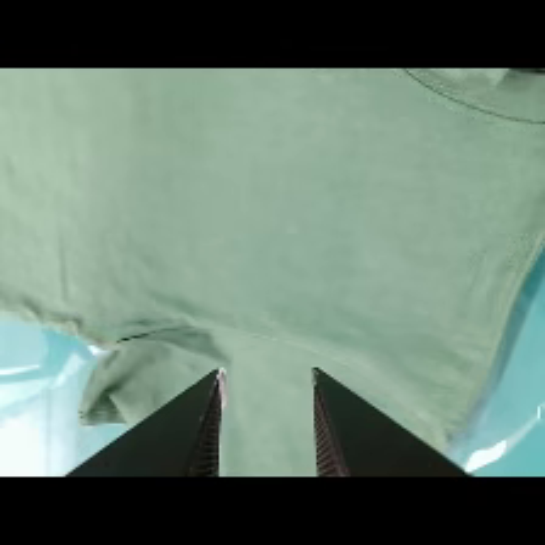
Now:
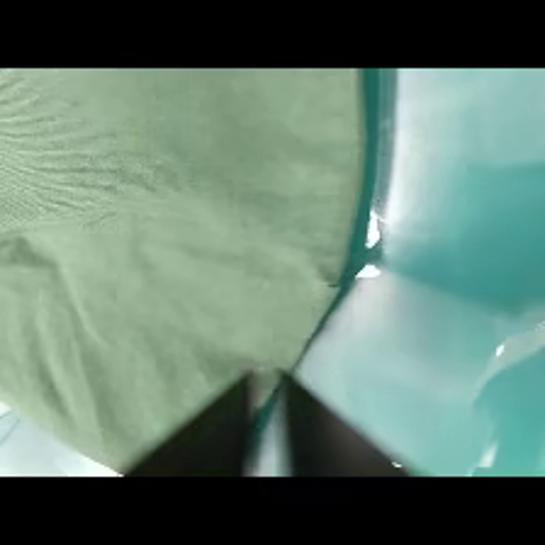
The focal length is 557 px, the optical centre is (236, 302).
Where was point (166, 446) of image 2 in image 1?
on the gripper
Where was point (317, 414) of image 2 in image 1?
on the gripper
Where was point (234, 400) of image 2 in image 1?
on the gripper
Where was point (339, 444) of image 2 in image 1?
on the gripper
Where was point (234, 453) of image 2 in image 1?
on the gripper
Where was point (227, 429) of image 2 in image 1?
on the gripper
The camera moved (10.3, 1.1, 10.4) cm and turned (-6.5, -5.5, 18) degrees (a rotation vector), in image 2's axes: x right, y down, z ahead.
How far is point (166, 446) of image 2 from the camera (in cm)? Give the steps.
In image 1: it moves with the camera, so can't triangulate
Depth by eye ≈ 11.7 cm
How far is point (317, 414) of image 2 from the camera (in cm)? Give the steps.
In image 1: it moves with the camera, so can't triangulate
Depth by eye ≈ 13.2 cm
